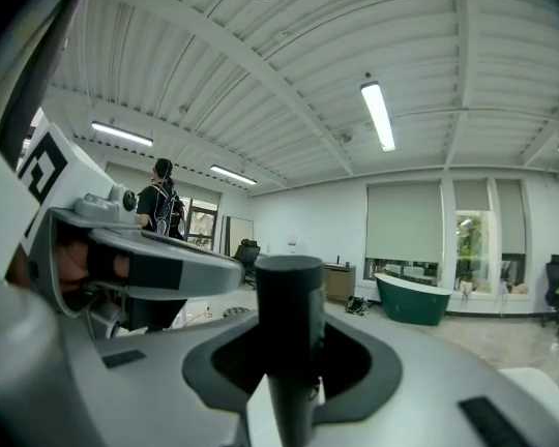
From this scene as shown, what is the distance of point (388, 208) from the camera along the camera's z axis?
9.036ft

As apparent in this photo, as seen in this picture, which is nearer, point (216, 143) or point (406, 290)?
point (406, 290)

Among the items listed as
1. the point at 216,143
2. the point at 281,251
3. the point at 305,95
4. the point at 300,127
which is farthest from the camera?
the point at 281,251

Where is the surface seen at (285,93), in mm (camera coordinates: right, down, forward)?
(33, -1436, 1459)

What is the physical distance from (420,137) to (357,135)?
103.7 cm

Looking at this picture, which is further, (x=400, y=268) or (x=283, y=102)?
(x=400, y=268)

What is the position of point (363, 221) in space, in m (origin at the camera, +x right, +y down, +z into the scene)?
(1.781, -0.045, 3.026)

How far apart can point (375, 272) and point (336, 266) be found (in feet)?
3.16

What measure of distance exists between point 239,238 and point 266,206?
1.33 meters

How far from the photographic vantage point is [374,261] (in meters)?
2.82

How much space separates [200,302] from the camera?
7.304 ft

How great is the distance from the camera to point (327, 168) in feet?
11.07

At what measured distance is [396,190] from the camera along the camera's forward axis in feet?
8.77

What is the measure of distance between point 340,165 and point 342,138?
139.0 centimetres

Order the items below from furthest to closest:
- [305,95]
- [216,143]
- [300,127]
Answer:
[216,143] → [300,127] → [305,95]

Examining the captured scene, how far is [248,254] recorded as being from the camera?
3846 mm

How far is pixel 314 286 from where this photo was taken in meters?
0.09

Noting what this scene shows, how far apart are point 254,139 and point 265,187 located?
7.260ft

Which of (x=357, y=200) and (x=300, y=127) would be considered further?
(x=357, y=200)

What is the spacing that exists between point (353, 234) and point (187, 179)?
15.062 feet

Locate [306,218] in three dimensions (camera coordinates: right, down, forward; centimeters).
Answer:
(70.1, -12.2, 396.1)

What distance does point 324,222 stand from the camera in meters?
3.62

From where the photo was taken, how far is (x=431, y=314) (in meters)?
1.42
